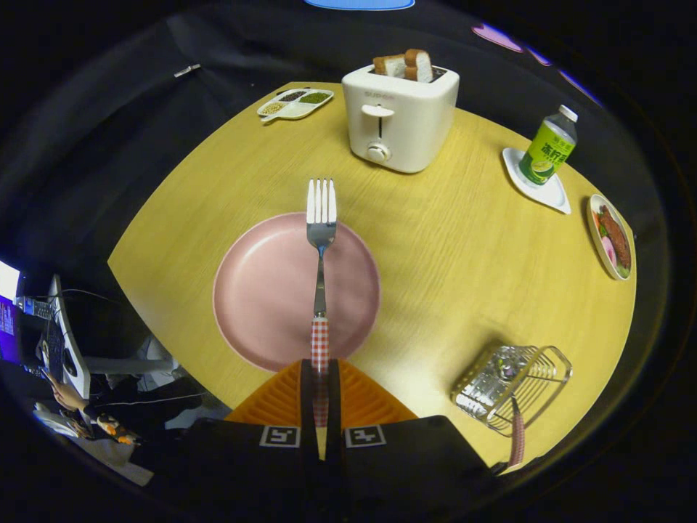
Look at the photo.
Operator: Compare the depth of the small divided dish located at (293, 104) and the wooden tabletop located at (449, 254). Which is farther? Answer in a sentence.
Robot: The farther one is the small divided dish.
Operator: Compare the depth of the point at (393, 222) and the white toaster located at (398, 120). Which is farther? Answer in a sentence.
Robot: The farther one is the point at (393, 222).
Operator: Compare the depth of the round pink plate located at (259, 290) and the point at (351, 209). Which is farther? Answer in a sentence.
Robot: The farther one is the point at (351, 209).
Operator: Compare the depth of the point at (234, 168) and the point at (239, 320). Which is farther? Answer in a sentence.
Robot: The farther one is the point at (234, 168).
